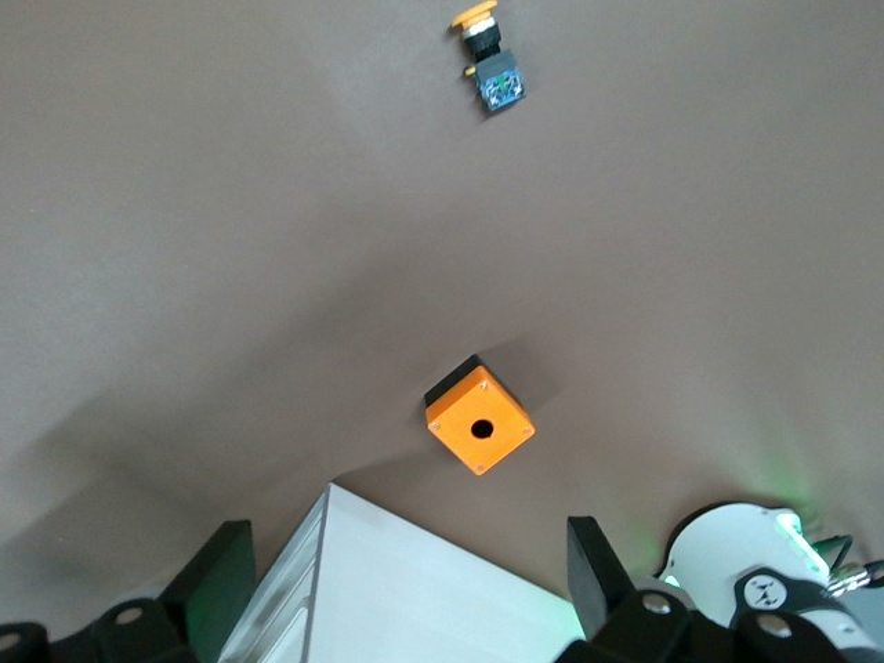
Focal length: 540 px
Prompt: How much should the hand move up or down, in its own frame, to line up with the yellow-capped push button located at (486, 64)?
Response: up 24.3 cm

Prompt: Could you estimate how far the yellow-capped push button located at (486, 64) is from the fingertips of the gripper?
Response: ~38.0 cm

